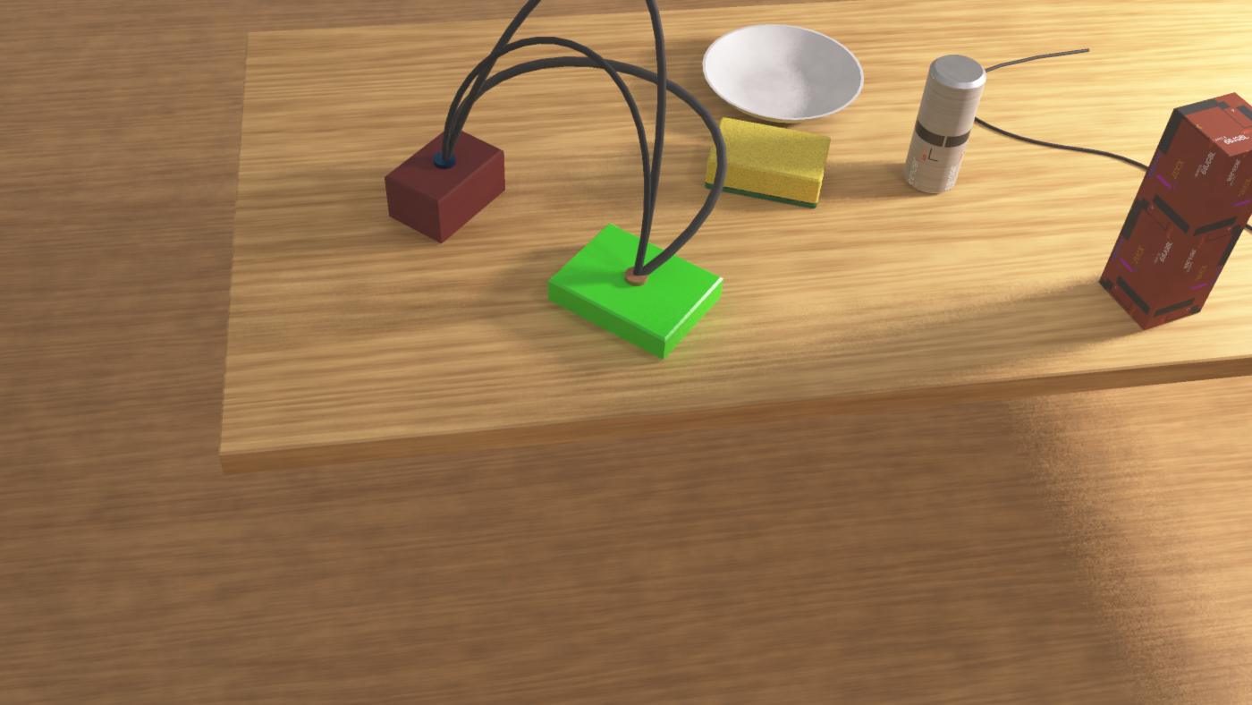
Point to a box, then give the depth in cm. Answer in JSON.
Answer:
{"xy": [1185, 213], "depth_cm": 109.0}

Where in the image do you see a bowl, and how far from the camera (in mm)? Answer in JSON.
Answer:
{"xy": [782, 72], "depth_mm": 1418}

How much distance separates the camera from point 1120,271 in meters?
1.184

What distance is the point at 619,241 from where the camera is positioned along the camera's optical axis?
119.0 cm

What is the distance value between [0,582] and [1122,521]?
1551 millimetres

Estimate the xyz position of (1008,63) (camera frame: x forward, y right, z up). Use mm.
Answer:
(1449, 428, 324)

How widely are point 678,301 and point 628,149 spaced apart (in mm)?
249

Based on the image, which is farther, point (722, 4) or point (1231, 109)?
point (722, 4)

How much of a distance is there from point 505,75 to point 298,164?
25.3cm

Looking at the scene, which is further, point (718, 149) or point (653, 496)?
point (653, 496)

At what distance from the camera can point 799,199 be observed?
1267 mm

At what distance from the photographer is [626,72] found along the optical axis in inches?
45.27

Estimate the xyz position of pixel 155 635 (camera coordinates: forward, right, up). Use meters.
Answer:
(1.672, -0.608, -0.366)

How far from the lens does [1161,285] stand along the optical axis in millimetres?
1140

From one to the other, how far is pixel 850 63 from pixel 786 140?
17.2 cm

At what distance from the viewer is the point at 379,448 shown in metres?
1.067

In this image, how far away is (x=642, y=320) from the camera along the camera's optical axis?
1.123m

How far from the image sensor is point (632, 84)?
1399 mm

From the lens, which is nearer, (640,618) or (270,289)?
(270,289)
